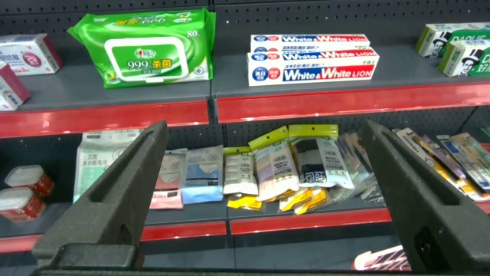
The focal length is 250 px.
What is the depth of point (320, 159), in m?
0.678
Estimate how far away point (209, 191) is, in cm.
69.6
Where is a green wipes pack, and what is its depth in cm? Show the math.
Position in the image: (150, 47)
Opposite edges: (89, 51), (212, 45)
Size in the image = √((212 − 89)² + (51 − 45)²) = 123 px
Physical size ≈ 17.9 cm
Distance = focal length × physical size ÷ size in the image = 250 × 17.9 ÷ 123 = 36.4 cm
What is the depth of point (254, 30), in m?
0.591
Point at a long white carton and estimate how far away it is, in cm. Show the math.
Position in the image: (281, 67)
Opposite edges: (248, 69), (377, 63)
Size in the image = √((377 − 248)² + (69 − 63)²) = 129 px
Physical size ≈ 19.9 cm
Distance = focal length × physical size ÷ size in the image = 250 × 19.9 ÷ 129 = 38.6 cm
